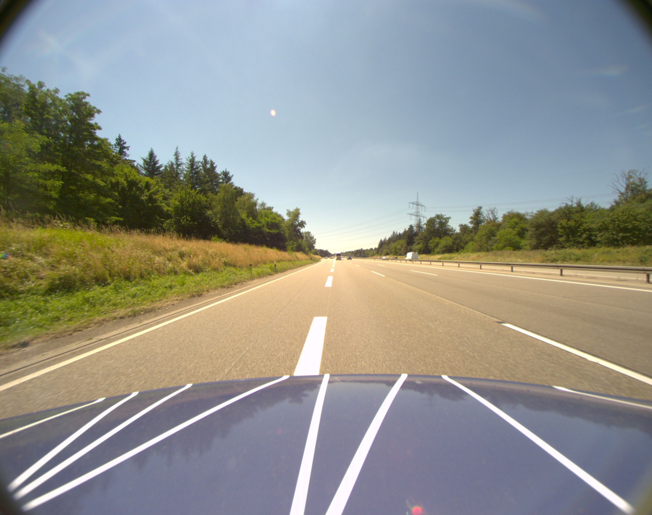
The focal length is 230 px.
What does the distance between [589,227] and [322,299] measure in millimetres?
63835

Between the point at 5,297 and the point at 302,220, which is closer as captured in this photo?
the point at 5,297

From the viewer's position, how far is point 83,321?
18.1 feet

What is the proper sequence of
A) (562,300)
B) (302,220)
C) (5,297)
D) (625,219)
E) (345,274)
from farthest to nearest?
(302,220) → (625,219) → (345,274) → (562,300) → (5,297)

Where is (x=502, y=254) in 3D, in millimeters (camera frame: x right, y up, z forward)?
(38714, 1157, 50513)

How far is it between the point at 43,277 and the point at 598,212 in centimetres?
8217

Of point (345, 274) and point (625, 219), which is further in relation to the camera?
point (625, 219)

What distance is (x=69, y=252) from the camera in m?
7.47

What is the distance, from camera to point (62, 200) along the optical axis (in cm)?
1807

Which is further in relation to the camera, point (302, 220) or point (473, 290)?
point (302, 220)

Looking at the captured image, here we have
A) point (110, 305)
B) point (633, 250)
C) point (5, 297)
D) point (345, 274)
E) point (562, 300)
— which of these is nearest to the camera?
point (5, 297)

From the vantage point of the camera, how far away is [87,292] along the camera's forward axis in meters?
6.88

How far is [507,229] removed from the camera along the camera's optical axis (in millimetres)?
75317

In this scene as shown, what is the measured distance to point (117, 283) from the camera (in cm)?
779

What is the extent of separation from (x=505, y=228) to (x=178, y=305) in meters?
95.1

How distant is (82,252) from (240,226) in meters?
38.0

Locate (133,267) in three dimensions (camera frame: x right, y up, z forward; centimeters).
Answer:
(-749, -30, 885)

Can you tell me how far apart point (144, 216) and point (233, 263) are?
860 inches

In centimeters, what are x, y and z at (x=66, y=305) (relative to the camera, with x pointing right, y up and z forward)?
(-675, -118, 592)

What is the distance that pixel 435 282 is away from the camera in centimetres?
1275

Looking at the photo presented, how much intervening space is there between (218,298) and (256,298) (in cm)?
164

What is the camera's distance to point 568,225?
47124mm

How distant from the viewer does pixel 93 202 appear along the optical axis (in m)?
21.7
